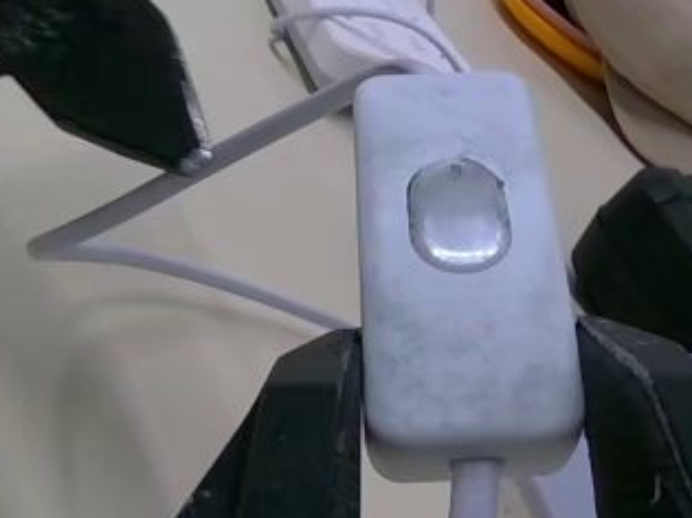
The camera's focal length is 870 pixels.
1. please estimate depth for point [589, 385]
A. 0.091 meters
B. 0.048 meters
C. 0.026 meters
A
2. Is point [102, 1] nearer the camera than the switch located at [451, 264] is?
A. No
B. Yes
A
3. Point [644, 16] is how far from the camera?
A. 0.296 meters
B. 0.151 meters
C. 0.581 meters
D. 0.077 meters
C
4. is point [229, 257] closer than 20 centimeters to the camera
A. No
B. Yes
A
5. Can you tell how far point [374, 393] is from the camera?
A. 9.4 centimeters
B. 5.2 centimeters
A
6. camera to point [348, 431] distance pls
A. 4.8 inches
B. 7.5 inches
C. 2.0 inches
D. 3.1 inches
D
